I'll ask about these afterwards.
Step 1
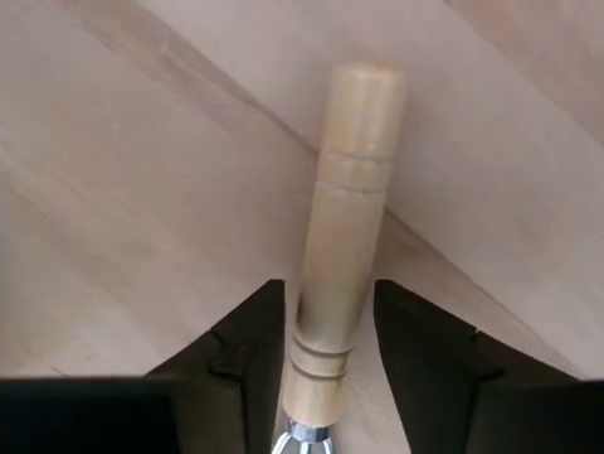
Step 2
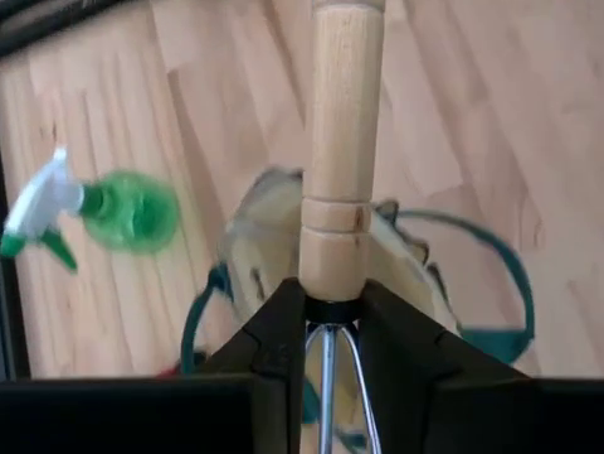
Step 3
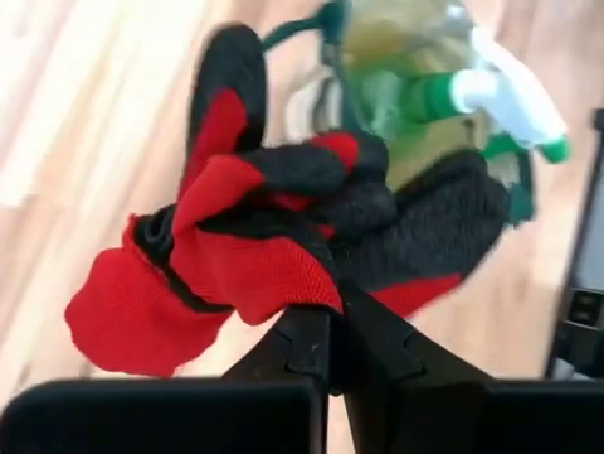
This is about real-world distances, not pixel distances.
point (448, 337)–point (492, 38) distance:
347 mm
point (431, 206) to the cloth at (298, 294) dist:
67 mm
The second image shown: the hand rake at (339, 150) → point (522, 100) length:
381 mm
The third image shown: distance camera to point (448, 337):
442 mm
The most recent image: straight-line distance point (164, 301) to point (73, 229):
235 mm
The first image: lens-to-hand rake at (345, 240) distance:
97 mm
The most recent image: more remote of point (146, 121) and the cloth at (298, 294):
Point (146, 121)
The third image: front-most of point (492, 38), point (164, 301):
Point (164, 301)
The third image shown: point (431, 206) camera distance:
137 mm
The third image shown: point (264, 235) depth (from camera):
113 mm
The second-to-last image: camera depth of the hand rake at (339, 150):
94 mm
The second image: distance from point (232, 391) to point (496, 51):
463 mm
